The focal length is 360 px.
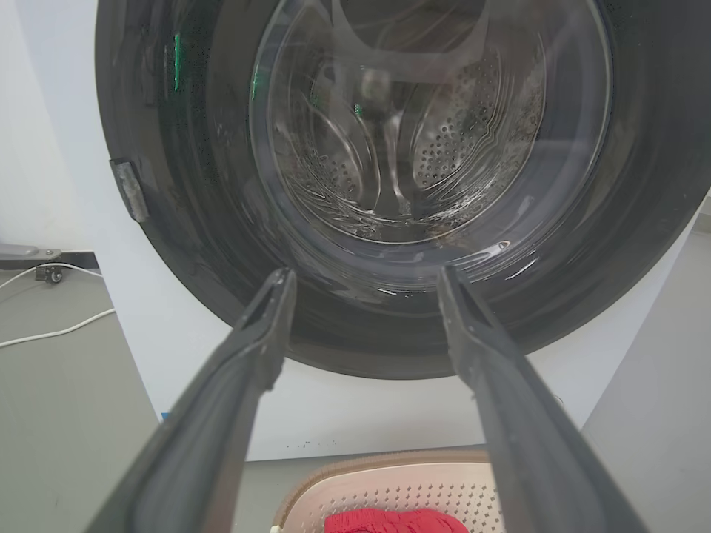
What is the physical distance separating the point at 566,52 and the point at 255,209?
299 millimetres

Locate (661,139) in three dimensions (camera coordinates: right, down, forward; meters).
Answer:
(0.258, -0.107, 0.283)

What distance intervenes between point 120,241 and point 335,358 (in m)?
0.231

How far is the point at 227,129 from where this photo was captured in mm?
288

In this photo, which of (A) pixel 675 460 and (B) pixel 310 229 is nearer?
(B) pixel 310 229

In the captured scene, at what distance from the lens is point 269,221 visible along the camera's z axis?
33.5 cm

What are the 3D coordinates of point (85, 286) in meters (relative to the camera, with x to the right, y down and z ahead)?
(-0.703, 0.053, 0.966)

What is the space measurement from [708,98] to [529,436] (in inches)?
14.27

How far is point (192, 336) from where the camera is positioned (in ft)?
1.319

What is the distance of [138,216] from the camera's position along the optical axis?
0.288m

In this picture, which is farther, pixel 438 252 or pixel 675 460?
pixel 675 460

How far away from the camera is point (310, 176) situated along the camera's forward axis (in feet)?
1.147

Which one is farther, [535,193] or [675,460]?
[675,460]

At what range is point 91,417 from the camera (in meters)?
0.643

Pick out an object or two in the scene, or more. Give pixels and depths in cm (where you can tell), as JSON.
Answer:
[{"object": "washing machine door", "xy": [198, 222], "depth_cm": 30.5}, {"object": "bulging glass window", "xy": [422, 133]}]

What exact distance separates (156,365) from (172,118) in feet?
0.937

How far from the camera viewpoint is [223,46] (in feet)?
0.833

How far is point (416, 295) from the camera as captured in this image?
379mm
